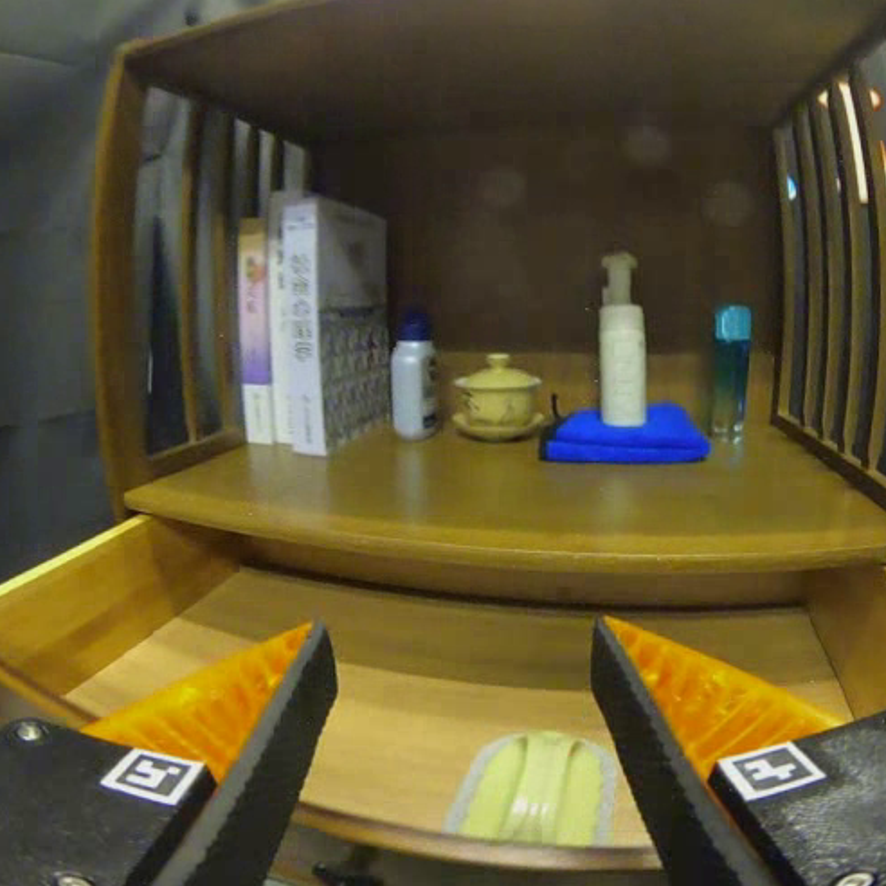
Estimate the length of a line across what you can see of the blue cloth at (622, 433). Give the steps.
True size ≈ 12.7 cm
Edges: (553, 433), (701, 433)
Apparent size = 701 - 553 = 148 px
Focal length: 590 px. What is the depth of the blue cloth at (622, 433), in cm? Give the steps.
Depth = focal length × true size / apparent size = 590 × 12.7 / 148 = 50.6 cm
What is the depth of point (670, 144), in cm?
57.6
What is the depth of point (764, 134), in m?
0.538
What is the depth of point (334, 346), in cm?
51.8
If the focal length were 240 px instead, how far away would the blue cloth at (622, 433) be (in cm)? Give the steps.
Depth = focal length × true size / apparent size = 240 × 12.7 / 148 = 20.6 cm
